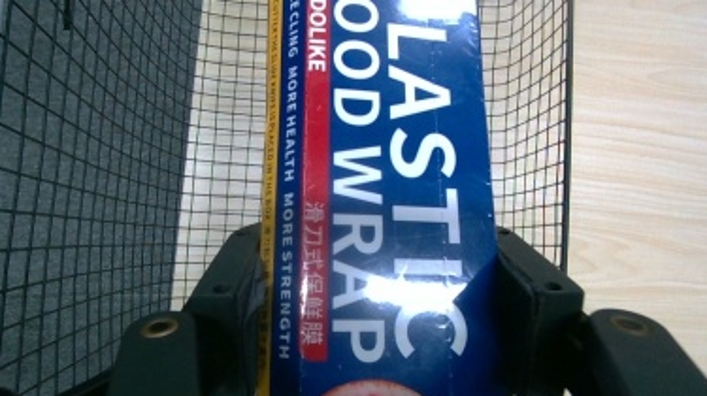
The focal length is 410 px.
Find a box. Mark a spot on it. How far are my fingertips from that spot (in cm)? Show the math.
Where the fingertips would meet: pixel (365, 253), depth ≈ 11.4 cm
Box: pixel (393, 227), depth ≈ 8.3 cm
Forward = object depth - fingertip depth = 8.3 - 11.4 = -3.1 cm
Right of the fingertips ≈ 0.3 cm
Down from the fingertips ≈ -0.7 cm
Straight-line distance = √(forward² + right² + down²) = √((-3.1)² + 0.3² + (-0.7)²) = 3.2 cm
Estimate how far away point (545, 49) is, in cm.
36.8
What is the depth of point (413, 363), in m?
0.077
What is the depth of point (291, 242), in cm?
8.0
